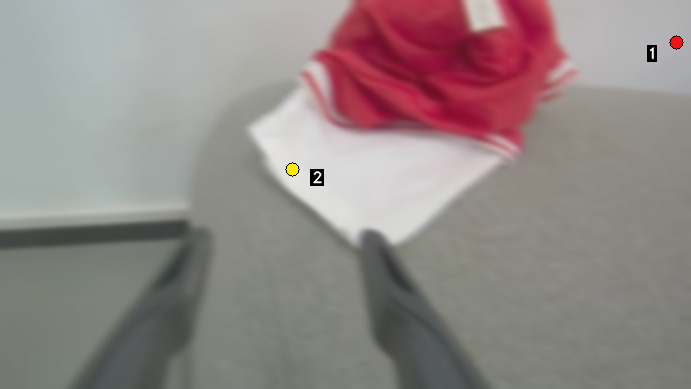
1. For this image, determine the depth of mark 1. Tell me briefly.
Mark 1 sits about 67.8 centimetres away.
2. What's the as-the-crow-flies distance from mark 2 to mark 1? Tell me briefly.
76.9 centimetres
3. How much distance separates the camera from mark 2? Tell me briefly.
Estimated at 22.3 centimetres.
